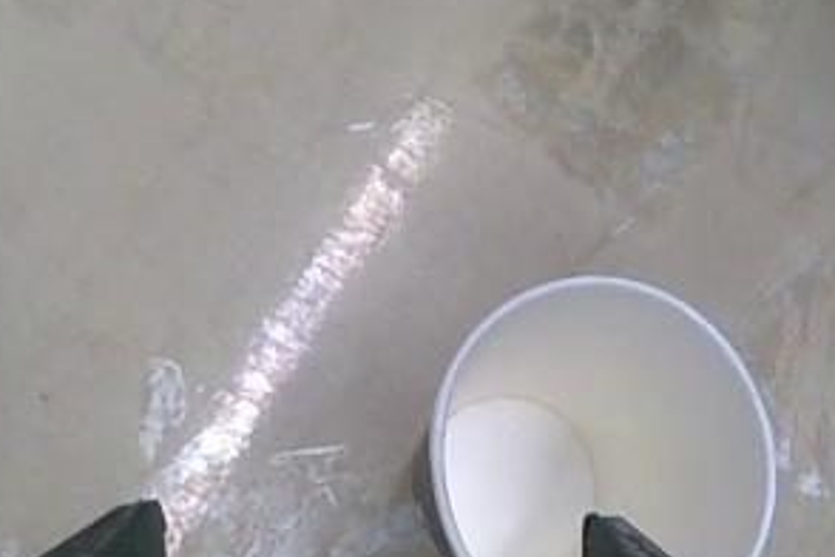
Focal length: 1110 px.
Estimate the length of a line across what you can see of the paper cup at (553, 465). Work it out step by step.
Real span: about 8.8 cm
Endpoints: (425, 507), (758, 401)
Span in the image = sqrt((758 - 425)^2 + (507 - 401)^2) = 349 px
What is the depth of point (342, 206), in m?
0.382
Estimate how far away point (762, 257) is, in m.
0.404
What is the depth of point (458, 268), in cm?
38.4
